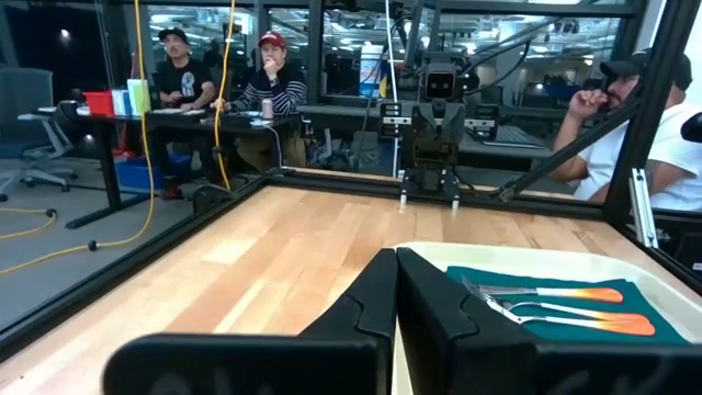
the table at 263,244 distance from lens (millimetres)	538
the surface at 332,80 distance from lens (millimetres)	1346
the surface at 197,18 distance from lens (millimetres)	3553
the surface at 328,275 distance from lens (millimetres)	462
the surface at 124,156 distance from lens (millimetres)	3659
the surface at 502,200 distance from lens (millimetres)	735
